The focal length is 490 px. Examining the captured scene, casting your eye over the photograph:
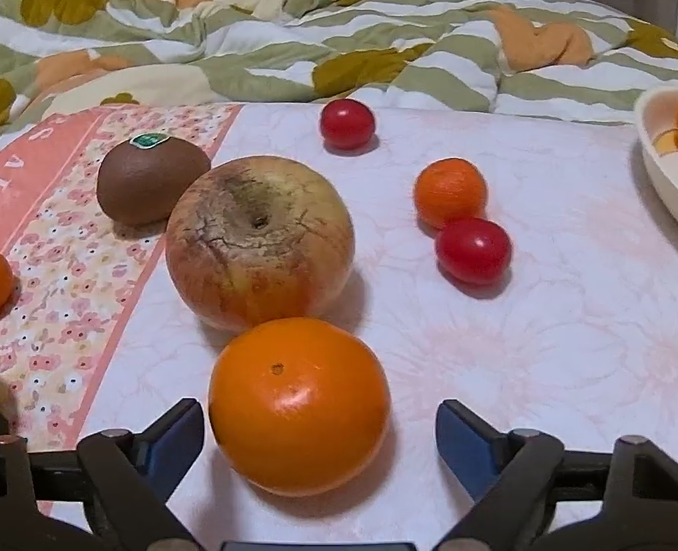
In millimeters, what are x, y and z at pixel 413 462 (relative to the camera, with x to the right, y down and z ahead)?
(27, 66, 166)

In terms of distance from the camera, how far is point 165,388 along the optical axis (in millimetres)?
190

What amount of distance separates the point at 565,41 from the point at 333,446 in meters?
0.89

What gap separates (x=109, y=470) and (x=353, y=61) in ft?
2.42

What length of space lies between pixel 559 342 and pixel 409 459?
3.23 inches

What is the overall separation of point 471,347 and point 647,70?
843 mm

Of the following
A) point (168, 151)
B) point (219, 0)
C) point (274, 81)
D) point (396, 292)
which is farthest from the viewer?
point (219, 0)

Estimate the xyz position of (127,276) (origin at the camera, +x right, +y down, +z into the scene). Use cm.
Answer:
(-10.5, 0.0, 23.2)

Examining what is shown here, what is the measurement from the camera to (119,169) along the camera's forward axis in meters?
0.23

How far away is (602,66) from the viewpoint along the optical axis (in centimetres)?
73.9

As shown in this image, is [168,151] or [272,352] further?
[168,151]

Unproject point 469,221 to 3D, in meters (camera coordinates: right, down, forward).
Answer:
(0.057, -0.024, 0.211)

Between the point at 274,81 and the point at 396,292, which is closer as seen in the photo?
the point at 396,292

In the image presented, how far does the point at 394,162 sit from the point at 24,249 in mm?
224

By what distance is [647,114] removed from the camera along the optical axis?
10.35 inches

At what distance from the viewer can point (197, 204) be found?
0.17 meters

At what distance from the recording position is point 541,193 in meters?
0.26

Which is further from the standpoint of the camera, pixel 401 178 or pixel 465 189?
pixel 401 178

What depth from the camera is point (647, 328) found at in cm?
19.4

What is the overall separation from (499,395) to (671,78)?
0.86 metres

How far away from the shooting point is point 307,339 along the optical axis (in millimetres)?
148

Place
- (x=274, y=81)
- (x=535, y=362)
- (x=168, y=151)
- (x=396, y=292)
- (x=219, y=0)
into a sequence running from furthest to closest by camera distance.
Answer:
1. (x=219, y=0)
2. (x=274, y=81)
3. (x=168, y=151)
4. (x=396, y=292)
5. (x=535, y=362)

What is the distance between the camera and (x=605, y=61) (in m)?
0.75
